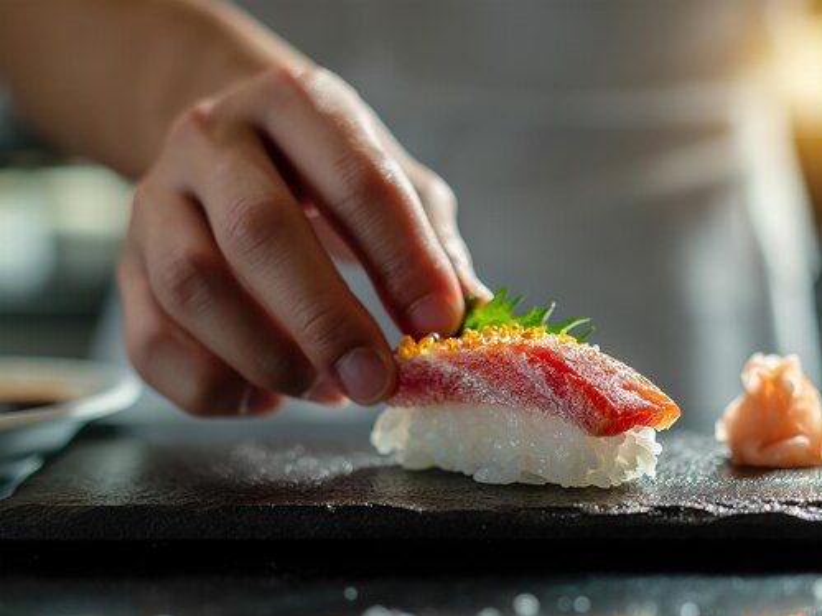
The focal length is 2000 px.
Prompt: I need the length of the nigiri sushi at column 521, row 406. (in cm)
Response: 6.2 centimetres

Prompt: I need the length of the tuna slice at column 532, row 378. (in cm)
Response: 6.4 centimetres

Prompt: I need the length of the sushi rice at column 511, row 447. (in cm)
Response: 6.3 centimetres

